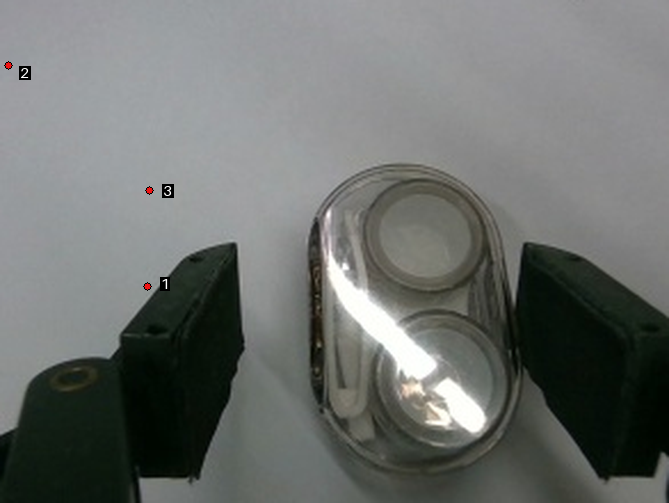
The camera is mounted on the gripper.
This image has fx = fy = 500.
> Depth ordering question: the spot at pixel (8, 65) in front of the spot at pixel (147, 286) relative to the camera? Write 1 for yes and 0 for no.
0
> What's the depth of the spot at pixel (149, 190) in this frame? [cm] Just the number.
13.0
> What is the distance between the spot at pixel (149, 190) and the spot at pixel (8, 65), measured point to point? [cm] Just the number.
6.7
